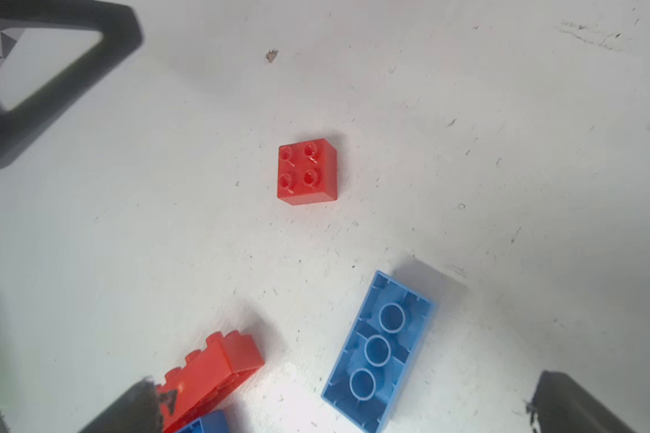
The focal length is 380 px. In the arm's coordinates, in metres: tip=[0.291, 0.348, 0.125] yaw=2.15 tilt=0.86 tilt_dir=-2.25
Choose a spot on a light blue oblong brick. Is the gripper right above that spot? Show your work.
Light blue oblong brick: pixel (379, 353)
Spot straight below the gripper: (403, 362)
Offset right in the picture: about -0.011 m
Offset up in the picture: about 0.003 m
Picture right, in the arm's axes = (cos(yaw), sin(yaw)) = (cos(2.15), sin(2.15)) = (-0.547, 0.837)
Picture up, in the arm's axes = (-sin(yaw), cos(yaw)) = (-0.837, -0.547)
Move = offset right * picture right + offset up * picture up = -0.011 * (-0.547, 0.837) + 0.003 * (-0.837, -0.547) = (0.004, -0.011) m
Target = tip + move = (0.291, 0.348) + (0.004, -0.011) = (0.295, 0.337) m
Distance to move = sqrt(0.004^2 + (-0.011)^2) = 0.012 m
Lined up (within 0.02 m)? 0.012 < 0.02, so yes
